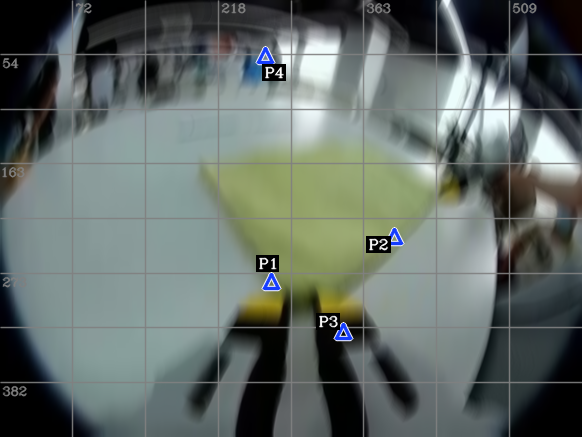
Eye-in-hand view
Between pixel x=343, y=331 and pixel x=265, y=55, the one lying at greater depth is pixel x=265, y=55.
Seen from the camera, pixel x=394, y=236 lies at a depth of 20 centimeters.
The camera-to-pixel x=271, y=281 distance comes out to 14 centimeters.
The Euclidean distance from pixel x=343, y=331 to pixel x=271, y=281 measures 8 centimeters.
